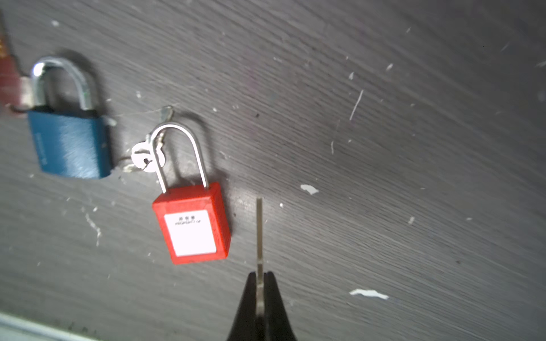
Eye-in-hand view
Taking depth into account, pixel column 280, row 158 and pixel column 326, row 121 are 36 millimeters apart.
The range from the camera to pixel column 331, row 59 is 107 millimeters.
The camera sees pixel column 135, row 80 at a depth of 111 millimeters.
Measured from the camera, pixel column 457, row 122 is 119 millimeters away.
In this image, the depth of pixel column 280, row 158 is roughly 126 millimeters.
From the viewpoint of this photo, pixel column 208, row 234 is 121 millimeters away.
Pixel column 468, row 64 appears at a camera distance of 109 millimeters.
